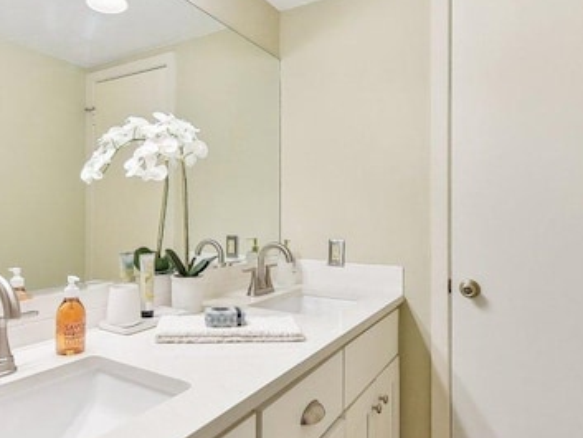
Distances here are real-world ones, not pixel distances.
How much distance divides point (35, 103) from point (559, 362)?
175cm

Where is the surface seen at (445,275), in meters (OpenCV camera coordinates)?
(0.54, 0.21, 1.70)

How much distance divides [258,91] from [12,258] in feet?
4.26

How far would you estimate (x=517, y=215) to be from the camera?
5.25ft

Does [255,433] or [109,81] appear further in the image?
[109,81]

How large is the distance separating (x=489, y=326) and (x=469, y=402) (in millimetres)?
283

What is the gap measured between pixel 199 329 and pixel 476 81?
4.20 ft

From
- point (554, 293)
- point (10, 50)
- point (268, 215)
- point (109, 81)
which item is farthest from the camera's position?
point (268, 215)

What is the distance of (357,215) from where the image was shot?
1.87m

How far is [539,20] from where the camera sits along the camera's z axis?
1586 millimetres

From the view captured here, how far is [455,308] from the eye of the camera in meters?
1.69

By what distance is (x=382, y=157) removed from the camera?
1825 millimetres

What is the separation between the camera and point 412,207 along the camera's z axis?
177 cm

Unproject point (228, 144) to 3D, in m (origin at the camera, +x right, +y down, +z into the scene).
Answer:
(-0.27, -0.31, 1.87)

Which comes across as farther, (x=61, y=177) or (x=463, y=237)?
(x=463, y=237)

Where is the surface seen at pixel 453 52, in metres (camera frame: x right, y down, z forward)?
(0.56, -0.60, 1.70)

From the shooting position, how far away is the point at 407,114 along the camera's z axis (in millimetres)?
1781

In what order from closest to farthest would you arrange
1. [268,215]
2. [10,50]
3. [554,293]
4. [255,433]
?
[255,433]
[10,50]
[554,293]
[268,215]

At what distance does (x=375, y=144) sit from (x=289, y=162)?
39 cm

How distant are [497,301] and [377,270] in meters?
0.42

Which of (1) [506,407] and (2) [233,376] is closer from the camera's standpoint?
(2) [233,376]

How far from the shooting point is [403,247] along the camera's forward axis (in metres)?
1.78

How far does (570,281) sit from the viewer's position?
1.54 metres
